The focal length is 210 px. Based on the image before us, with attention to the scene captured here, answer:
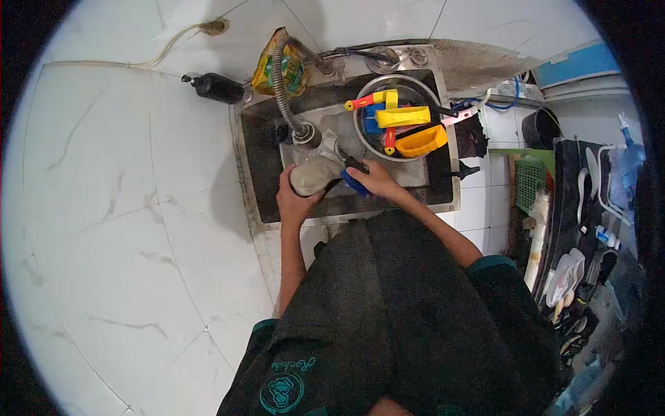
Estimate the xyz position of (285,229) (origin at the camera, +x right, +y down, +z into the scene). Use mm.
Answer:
(-93, 32, 471)

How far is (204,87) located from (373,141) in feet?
1.464

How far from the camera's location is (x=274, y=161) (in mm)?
715

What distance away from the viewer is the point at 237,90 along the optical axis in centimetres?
48.4

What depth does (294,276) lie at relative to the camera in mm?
456

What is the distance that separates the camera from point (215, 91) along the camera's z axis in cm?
42.1

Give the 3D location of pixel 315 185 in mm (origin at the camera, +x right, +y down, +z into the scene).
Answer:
(-27, -69, 481)

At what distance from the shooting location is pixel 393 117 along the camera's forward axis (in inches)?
14.89

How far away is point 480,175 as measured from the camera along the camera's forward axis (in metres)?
1.068

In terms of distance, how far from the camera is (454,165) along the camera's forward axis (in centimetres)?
45.6

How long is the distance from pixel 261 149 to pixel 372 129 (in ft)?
1.279

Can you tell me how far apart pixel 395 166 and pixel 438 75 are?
0.409 metres

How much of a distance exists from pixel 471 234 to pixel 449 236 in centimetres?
114.1

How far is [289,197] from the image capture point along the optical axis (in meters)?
0.472

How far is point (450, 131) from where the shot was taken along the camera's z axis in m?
0.434

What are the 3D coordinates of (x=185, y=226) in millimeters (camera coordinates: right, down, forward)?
(-300, 23, 377)

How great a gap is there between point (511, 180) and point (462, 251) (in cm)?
119.3
